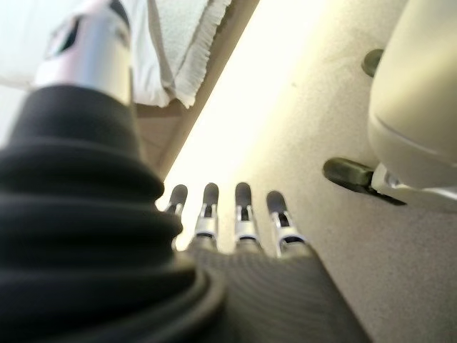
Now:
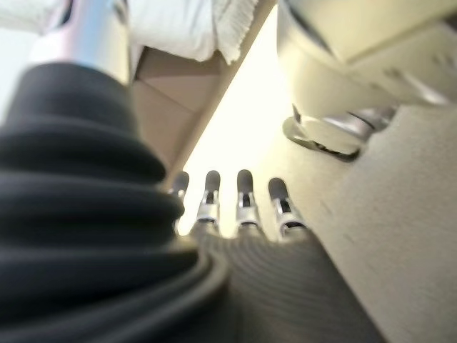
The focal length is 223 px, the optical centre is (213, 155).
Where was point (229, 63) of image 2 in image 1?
[187, 107]
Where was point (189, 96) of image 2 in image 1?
[155, 134]
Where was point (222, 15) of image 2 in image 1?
[178, 71]
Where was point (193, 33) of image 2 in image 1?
[150, 89]
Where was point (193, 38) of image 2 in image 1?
[151, 93]
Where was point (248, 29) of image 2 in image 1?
[202, 80]
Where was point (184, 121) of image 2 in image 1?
[152, 155]
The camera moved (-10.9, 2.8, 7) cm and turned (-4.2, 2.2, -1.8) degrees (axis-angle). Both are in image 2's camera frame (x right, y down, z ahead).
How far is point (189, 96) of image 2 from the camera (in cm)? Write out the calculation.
Same point in image 1: (155, 134)
Lens distortion: small
Corrected for the turn = (155, 134) rotated by (4.2, -2.2, 1.8) degrees = (146, 115)
Disparity in x = 146 - 189 = -43 px
Pixels from centre = 146 - 213 = -67 px
Depth = (focal length * move right - pixels from centre * move ahead) / disparity = (223 * (-10.9) - (-67) * 7) / (-43) = (-2430.7 - (-469)) / (-43) = -1961.7 / (-43) = 45.6 cm
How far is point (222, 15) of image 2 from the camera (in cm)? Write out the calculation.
Same point in image 1: (178, 71)
Lens distortion: too large to triangulate
Depth ~ 41.7 cm
